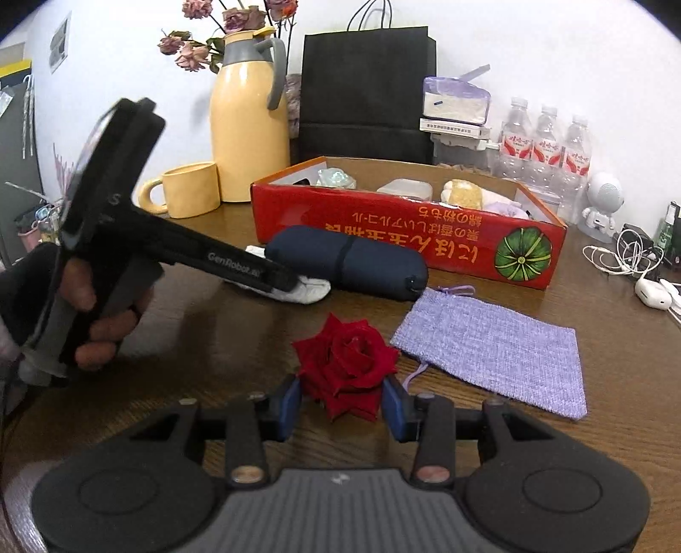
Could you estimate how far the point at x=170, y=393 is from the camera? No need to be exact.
169 mm.
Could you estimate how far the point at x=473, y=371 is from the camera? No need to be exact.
181 mm.
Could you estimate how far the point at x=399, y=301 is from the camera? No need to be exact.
251 mm.
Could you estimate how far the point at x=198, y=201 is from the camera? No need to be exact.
439 mm.
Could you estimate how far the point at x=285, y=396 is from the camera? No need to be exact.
107 mm.
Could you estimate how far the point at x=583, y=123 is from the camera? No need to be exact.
381 mm.
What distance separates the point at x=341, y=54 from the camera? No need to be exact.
437 mm.
